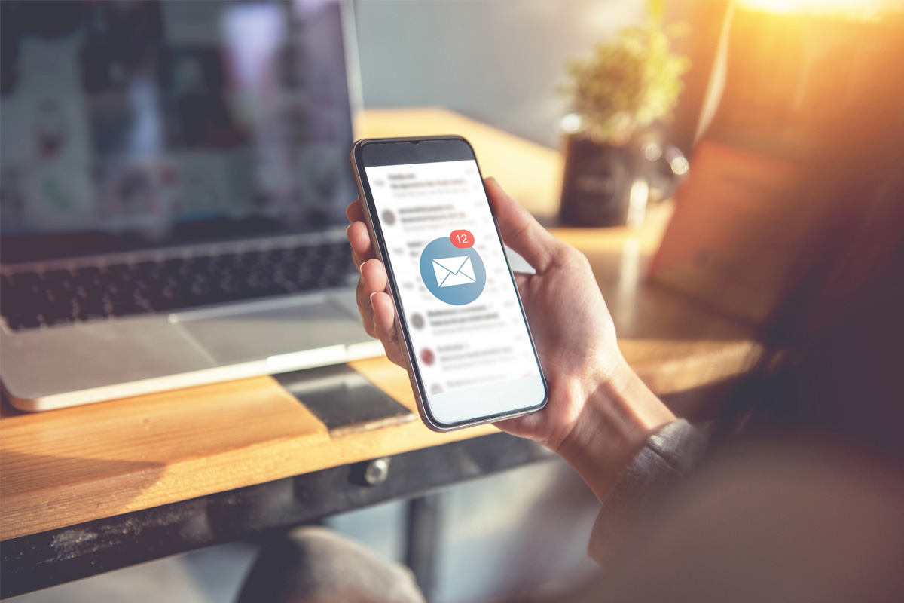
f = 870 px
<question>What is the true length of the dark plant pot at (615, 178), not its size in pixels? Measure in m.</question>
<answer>Probably 0.104 meters.</answer>
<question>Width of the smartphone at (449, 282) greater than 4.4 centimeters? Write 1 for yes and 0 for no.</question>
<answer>1</answer>
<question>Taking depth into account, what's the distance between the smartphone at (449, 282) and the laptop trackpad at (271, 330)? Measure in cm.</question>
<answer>About 13.0 centimeters.</answer>
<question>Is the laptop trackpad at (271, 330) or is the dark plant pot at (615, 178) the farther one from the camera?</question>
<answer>The dark plant pot sits farther back.</answer>
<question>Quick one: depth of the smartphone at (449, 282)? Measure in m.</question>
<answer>The camera is 0.419 meters from the smartphone at (449, 282).</answer>
